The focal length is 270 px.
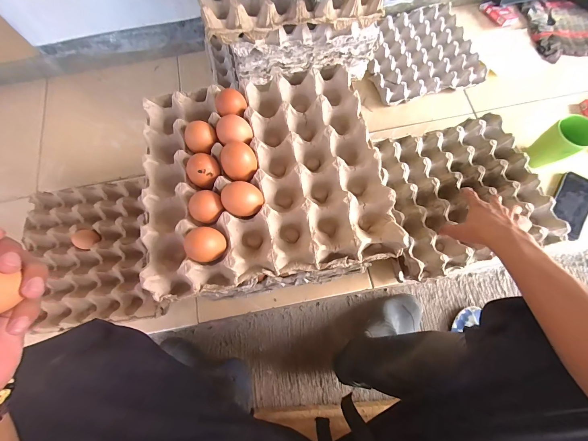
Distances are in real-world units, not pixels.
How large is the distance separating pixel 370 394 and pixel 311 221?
554 mm

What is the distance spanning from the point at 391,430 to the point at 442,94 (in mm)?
809

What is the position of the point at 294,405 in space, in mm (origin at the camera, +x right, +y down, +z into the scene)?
(2, 442, 639)

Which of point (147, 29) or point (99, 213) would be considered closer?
point (99, 213)

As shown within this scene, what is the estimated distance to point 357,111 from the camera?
378mm

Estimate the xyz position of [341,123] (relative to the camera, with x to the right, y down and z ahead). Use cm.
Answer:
(7.0, -14.3, 39.7)

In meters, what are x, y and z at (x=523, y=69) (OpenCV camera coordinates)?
(0.664, -0.437, 0.775)

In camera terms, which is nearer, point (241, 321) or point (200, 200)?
point (200, 200)

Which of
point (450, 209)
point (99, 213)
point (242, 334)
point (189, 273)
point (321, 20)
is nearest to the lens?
point (189, 273)

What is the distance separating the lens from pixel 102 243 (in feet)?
1.92

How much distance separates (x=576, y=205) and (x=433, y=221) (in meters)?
0.41

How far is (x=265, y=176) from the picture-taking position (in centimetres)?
33.5

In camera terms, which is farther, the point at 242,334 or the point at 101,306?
the point at 242,334

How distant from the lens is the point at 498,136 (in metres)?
0.57

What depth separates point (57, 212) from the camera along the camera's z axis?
0.61 meters

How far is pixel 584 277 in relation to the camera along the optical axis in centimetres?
69.9

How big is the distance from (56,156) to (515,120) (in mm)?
1298

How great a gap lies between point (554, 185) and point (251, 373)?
2.925 feet

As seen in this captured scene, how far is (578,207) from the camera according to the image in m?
0.64

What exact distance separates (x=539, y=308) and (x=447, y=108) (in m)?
0.62

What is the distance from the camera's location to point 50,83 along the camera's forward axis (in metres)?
0.82

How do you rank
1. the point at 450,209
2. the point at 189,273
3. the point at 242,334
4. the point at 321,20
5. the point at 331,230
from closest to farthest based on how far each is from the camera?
1. the point at 189,273
2. the point at 331,230
3. the point at 321,20
4. the point at 450,209
5. the point at 242,334

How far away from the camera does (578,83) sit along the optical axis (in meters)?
0.78
